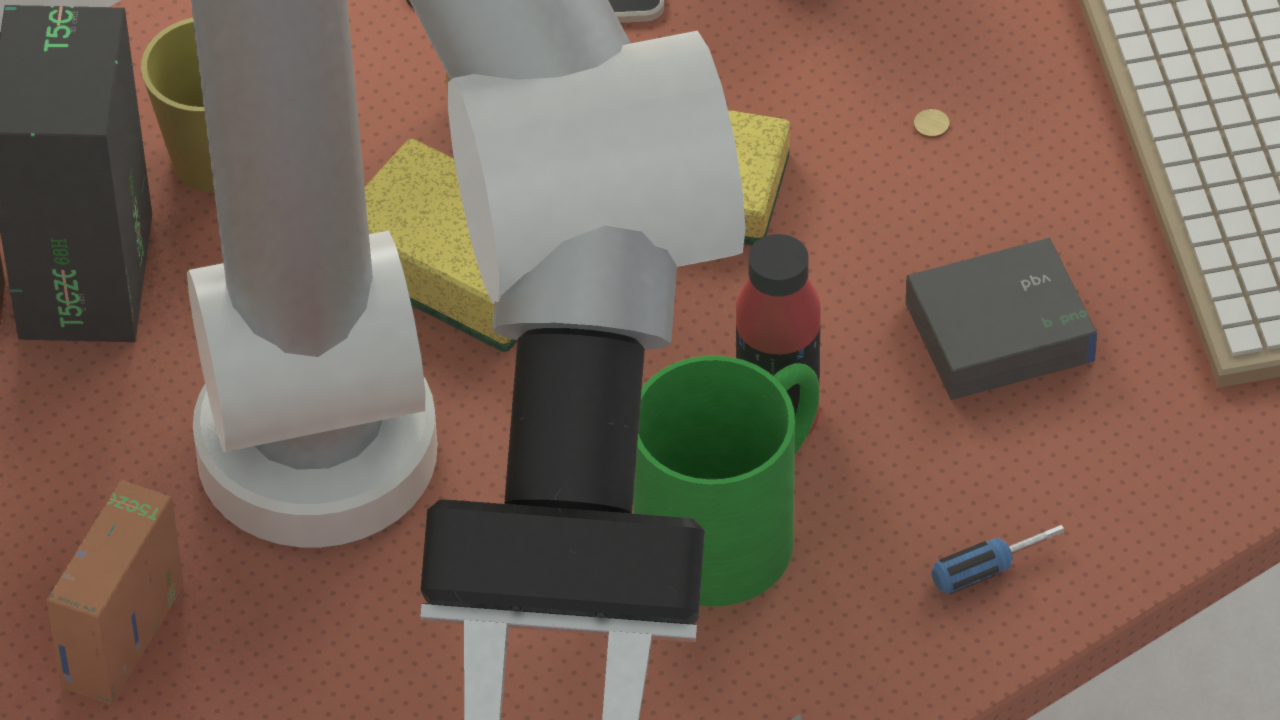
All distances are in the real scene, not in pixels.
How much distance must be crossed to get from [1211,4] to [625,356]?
862 mm

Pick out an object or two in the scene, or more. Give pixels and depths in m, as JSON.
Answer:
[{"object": "mug", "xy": [726, 464], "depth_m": 2.752}, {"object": "coin", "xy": [931, 123], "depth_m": 2.915}]

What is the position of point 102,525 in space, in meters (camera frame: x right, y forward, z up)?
(-0.265, 2.661, -0.082)

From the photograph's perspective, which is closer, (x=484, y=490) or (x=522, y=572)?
(x=522, y=572)

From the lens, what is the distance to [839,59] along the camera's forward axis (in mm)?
2948

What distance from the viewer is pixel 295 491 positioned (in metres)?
2.72

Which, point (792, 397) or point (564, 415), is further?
point (792, 397)

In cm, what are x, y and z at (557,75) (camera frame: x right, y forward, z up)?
(-3.3, 217.0, 11.4)

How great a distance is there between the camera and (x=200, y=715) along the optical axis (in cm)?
267.9

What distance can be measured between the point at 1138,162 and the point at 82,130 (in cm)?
57.7

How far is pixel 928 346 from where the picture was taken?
110.74 inches

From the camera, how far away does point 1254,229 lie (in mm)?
2844

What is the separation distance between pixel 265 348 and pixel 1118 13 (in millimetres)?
560

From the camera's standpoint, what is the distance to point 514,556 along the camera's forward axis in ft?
7.05

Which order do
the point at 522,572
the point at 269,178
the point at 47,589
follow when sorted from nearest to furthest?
the point at 522,572 → the point at 269,178 → the point at 47,589

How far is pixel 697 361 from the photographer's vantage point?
105.78 inches

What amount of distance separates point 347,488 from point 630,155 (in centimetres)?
60.5

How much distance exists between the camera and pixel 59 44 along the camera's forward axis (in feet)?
9.00
